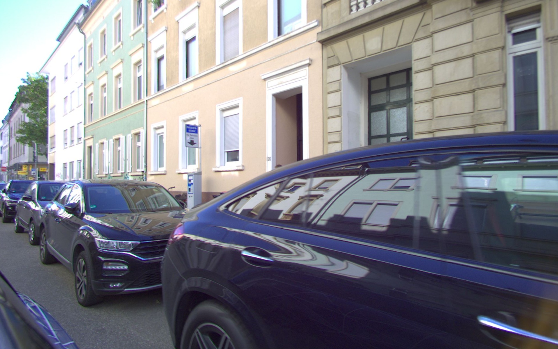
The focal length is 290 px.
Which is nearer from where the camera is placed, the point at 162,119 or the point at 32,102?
the point at 162,119

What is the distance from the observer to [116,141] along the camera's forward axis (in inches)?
638

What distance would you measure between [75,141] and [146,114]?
469 inches

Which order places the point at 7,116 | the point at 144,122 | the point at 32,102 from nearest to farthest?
the point at 144,122, the point at 32,102, the point at 7,116

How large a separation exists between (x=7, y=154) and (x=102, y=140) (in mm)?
50605

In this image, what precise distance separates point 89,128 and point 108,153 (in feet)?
13.4

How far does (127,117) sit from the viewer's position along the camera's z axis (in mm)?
14852

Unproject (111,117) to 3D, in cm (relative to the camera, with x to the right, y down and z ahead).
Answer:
(-920, -305, 1636)

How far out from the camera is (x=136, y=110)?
14167 millimetres

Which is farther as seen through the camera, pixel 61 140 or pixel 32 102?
pixel 32 102

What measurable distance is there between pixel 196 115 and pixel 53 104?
23.7 meters

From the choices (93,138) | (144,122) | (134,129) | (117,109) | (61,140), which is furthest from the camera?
(61,140)

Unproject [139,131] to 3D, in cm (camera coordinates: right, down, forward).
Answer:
(-639, -194, 1376)

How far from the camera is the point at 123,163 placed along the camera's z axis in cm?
1499

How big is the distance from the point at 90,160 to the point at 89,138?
168 cm

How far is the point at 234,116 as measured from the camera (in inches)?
370

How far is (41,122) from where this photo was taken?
3390cm

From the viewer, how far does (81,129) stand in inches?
798

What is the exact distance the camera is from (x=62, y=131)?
23.9 meters

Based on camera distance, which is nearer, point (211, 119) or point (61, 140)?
point (211, 119)

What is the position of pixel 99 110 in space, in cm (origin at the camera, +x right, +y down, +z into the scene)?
(-1077, -378, 1783)

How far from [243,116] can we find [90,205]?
215 inches

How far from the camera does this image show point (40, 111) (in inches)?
1181
